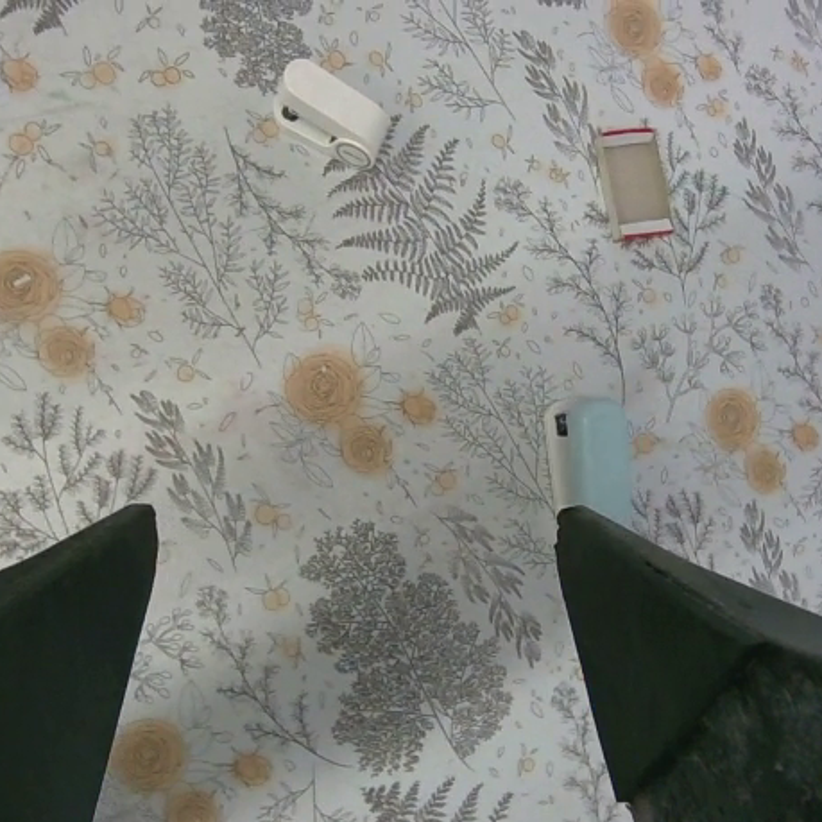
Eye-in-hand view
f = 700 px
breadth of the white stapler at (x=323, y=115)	41 mm
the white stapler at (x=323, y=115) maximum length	60 mm
